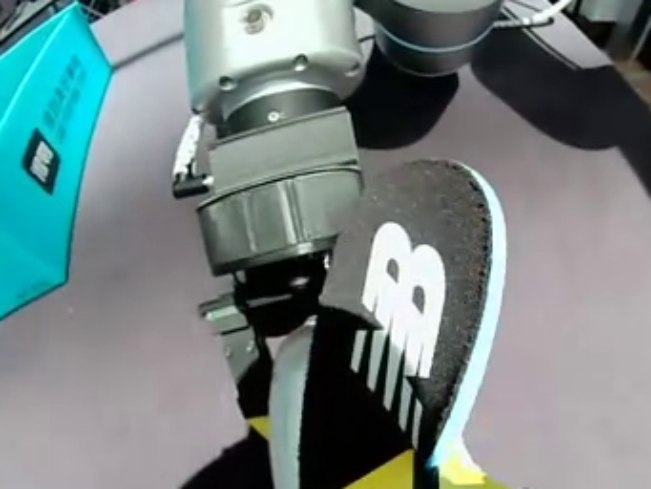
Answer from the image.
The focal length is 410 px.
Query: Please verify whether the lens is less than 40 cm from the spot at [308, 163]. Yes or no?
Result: yes
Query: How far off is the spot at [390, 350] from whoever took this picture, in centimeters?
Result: ~10.6 cm
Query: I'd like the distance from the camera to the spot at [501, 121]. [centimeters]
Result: ~34.1 cm
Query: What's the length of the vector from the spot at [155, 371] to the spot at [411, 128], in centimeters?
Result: ~29.6 cm
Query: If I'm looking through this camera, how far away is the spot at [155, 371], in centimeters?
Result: ~28.5 cm
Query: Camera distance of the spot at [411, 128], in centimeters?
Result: ~35.1 cm
